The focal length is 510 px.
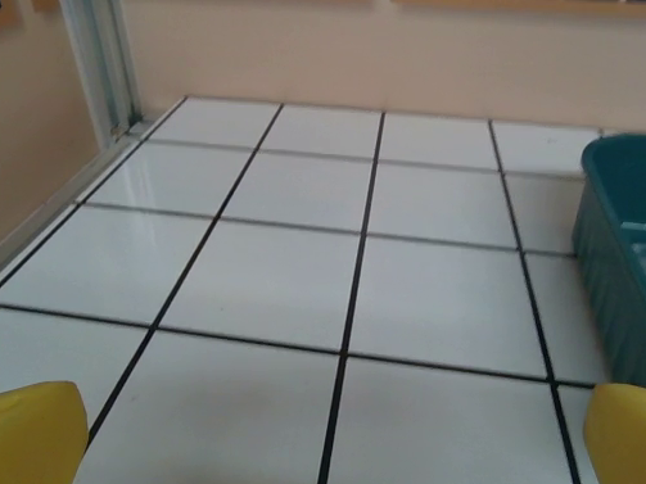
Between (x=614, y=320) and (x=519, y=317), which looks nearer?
(x=614, y=320)

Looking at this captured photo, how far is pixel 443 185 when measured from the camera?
14.92 inches

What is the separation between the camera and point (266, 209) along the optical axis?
35.2 cm

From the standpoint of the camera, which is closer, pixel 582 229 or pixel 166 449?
pixel 166 449

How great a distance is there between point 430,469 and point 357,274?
0.396 feet

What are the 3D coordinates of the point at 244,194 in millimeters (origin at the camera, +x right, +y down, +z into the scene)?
(-56, -34, 367)

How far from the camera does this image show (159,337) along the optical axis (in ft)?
0.85

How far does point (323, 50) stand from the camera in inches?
18.10

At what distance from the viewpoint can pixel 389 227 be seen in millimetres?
337

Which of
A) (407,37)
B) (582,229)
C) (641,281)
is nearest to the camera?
(641,281)

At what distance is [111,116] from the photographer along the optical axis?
0.49 metres

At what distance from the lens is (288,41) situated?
46.0cm

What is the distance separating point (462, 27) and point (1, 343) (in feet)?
1.33

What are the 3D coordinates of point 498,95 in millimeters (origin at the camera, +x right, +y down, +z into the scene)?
(161, -134, 458)

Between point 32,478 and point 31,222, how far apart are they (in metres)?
0.30

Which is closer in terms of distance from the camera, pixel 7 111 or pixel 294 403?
pixel 294 403

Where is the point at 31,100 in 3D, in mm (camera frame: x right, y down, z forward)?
(-233, -113, 401)

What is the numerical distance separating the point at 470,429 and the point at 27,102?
39.5 cm

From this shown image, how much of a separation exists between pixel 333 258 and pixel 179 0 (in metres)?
0.30

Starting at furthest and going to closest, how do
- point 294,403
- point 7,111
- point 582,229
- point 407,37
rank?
point 407,37, point 7,111, point 582,229, point 294,403

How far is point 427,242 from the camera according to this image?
32.4 cm

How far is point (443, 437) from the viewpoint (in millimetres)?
218

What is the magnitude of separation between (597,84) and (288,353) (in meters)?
0.37
